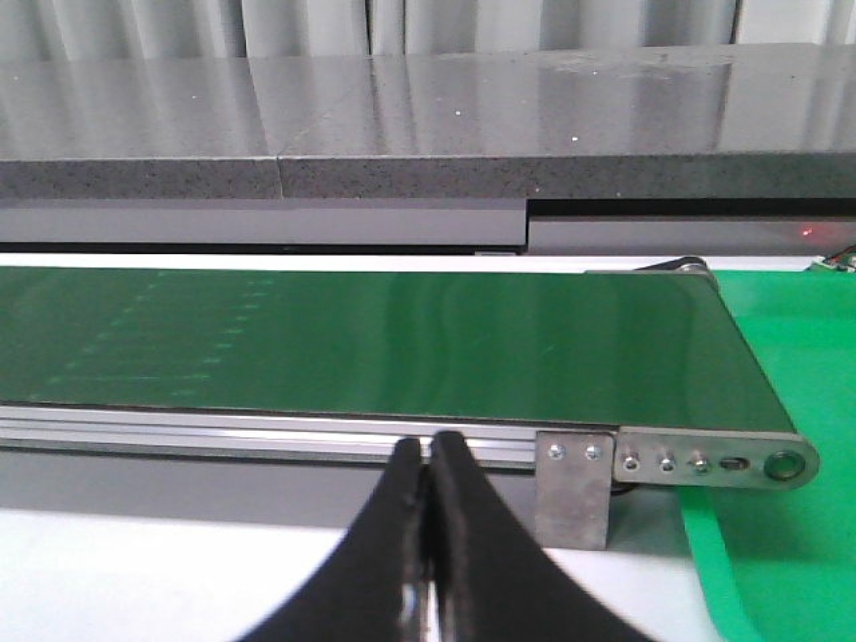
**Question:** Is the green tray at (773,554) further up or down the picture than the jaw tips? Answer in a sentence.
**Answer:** The green tray at (773,554) is further down in the picture.

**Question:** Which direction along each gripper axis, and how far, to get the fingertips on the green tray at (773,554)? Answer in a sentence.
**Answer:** Measured from the fingertips in the gripper's own frame, the green tray at (773,554) lies 156 millimetres right, 143 millimetres down and 149 millimetres forward.

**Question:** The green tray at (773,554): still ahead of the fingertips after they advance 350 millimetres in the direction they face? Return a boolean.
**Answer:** false

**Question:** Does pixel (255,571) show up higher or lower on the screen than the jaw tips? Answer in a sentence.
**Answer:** In the image, pixel (255,571) appears lower than the jaw tips.

